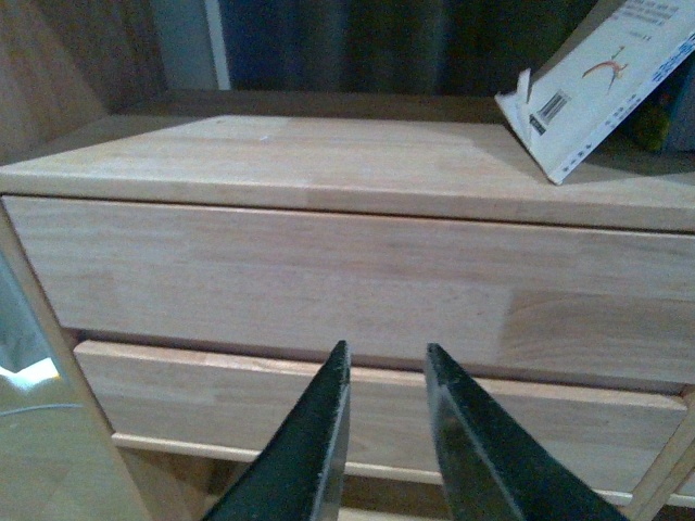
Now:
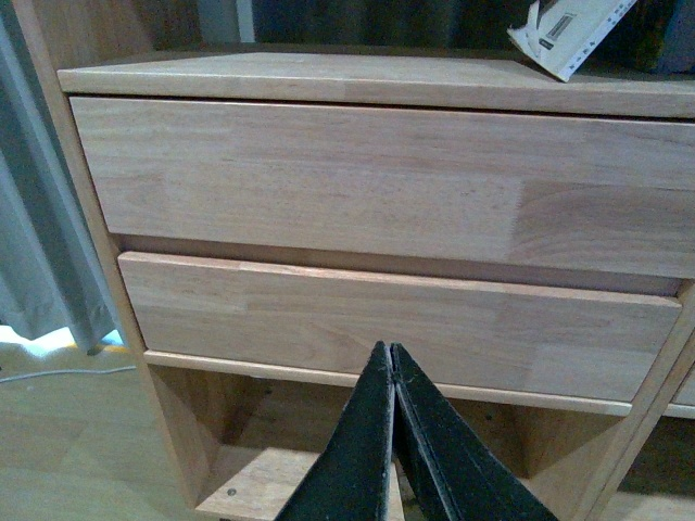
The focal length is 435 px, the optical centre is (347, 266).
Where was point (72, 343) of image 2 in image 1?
[57, 373]
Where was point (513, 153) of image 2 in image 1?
[499, 263]
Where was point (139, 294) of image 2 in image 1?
[100, 384]
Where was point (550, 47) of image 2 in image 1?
[541, 131]
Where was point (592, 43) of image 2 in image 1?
[588, 146]
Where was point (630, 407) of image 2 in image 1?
[630, 497]
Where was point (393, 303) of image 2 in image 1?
[372, 400]
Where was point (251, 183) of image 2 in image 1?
[210, 286]
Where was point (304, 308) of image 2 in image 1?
[277, 402]
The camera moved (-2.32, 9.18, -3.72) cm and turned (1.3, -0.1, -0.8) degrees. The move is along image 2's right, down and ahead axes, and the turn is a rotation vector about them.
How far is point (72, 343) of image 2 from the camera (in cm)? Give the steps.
Same point in image 1: (57, 373)
Lens distortion: small
Corrected for the turn = (57, 373) rotated by (-1.3, 0.1, 0.8) degrees = (55, 379)
Disparity in y = 379 - 343 = 36 px
Pixels from centre = 379 - 266 = 113 px
Depth = (focal length × move down - pixels from centre × move ahead) / disparity = (435 × 9.18 - 113 × (-3.72)) / 36 = (3993.3 - (-420.36)) / 36 = 4413.66 / 36 = 122.6 cm
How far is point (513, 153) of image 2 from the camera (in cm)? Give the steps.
Same point in image 1: (499, 263)
Lens distortion: small
Corrected for the turn = (499, 263) rotated by (-1.3, 0.1, 0.8) degrees = (500, 275)
Disparity in y = 275 - 153 = 122 px
Pixels from centre = 275 - 266 = 9 px
Depth = (focal length × move down - pixels from centre × move ahead) / disparity = (435 × 9.18 - 9 × (-3.72)) / 122 = (3993.3 - (-33.48)) / 122 = 4026.78 / 122 = 33.0 cm
